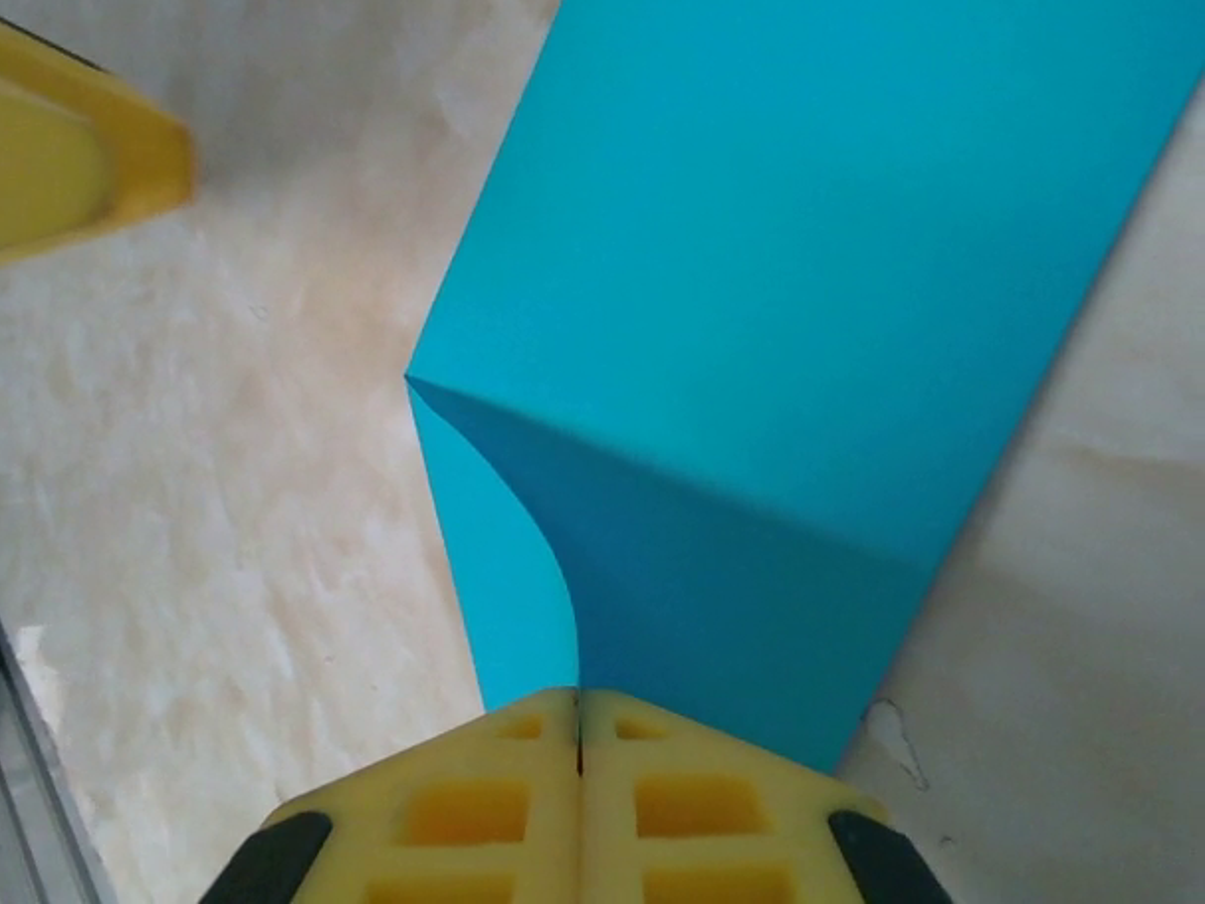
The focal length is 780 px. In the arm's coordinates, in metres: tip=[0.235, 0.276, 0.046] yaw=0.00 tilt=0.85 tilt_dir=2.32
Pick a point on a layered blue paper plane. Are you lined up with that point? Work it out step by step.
Layered blue paper plane: pixel (805, 201)
Spot straight below the gripper: (699, 693)
Gap right in the picture ≈ 0.019 m
Gap up in the picture ≈ 0.073 m
Picture right, in the arm's axes = (cos(yaw), sin(yaw)) = (cos(0.00), sin(0.00)) = (1.000, 0.000)
Picture up, in the arm's axes = (-sin(yaw), cos(yaw)) = (0.000, 1.000)
Move = gap right × picture right + gap up × picture up = 0.019 × (1.000, 0.000) + 0.073 × (0.000, 1.000) = (0.019, 0.073) m
Target = tip + move = (0.235, 0.276) + (0.019, 0.073) = (0.254, 0.349) m
Distance to move = √(0.019² + 0.073²) = 0.075 m
Lined up (within 0.02 m)? 0.075 ≥ 0.02, so no
